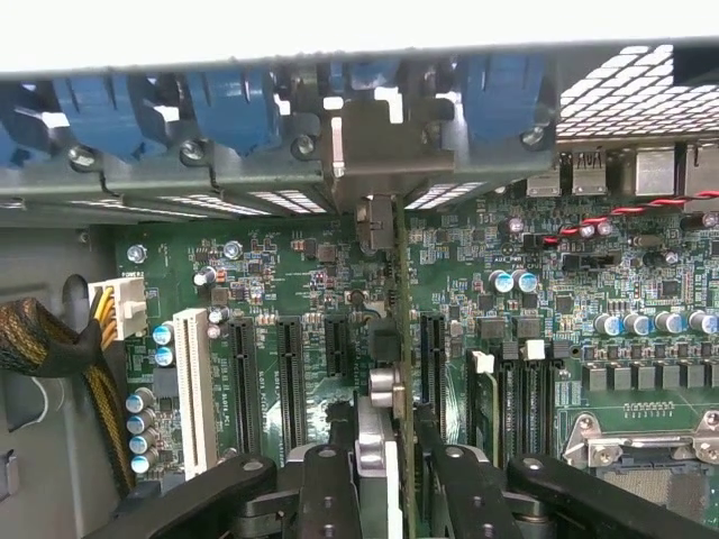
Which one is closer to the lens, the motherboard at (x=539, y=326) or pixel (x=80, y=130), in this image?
Pixel (x=80, y=130)

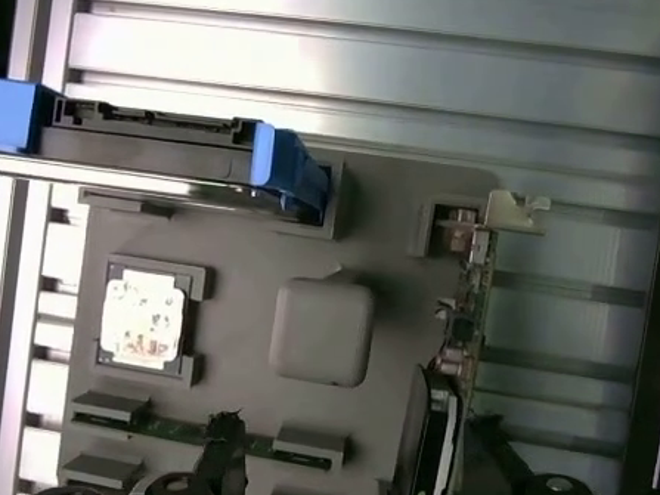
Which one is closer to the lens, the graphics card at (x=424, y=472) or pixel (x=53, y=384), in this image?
The graphics card at (x=424, y=472)

